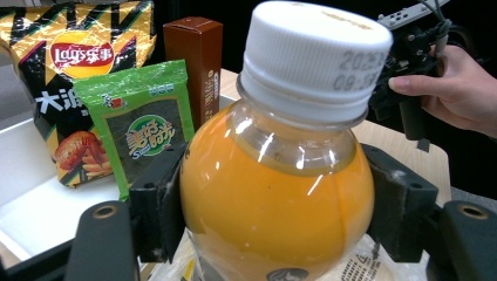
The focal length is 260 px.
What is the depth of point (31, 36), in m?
0.249
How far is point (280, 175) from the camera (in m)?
0.064
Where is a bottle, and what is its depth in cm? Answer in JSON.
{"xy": [277, 179], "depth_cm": 6.4}
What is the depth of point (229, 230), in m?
0.067
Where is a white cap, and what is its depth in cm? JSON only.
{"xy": [318, 47], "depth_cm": 4.9}
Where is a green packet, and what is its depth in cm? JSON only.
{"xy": [135, 100], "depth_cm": 27.5}
